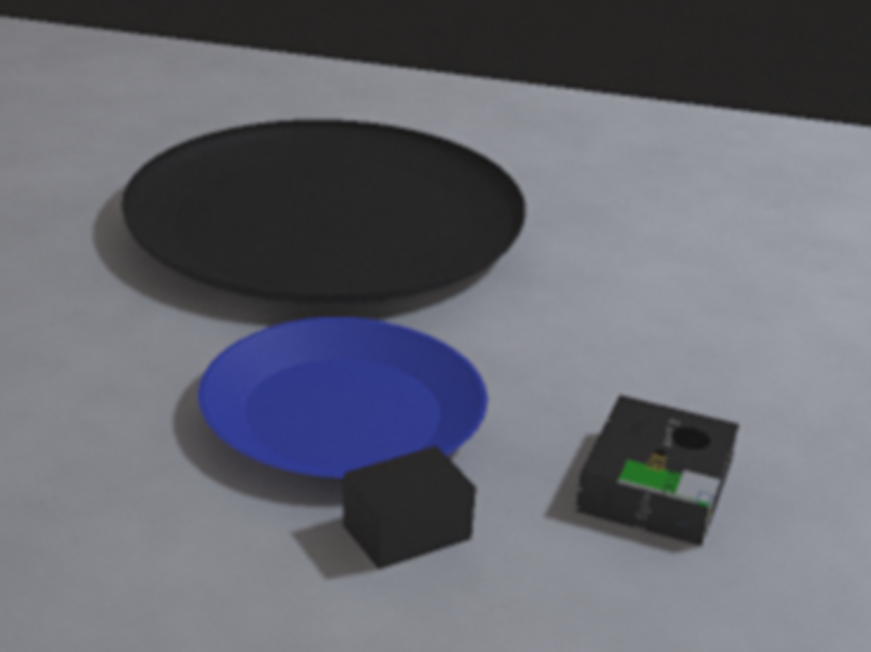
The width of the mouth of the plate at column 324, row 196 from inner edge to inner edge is 24 centimeters.
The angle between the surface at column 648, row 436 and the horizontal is 0 degrees.
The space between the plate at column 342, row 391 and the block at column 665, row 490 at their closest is 5 centimeters.
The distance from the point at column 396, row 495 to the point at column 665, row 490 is 12 centimeters.
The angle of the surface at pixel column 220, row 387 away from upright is 59 degrees.
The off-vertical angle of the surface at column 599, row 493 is 0 degrees.
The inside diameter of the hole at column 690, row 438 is 2 centimeters.
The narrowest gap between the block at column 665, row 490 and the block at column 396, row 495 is 5 centimeters.
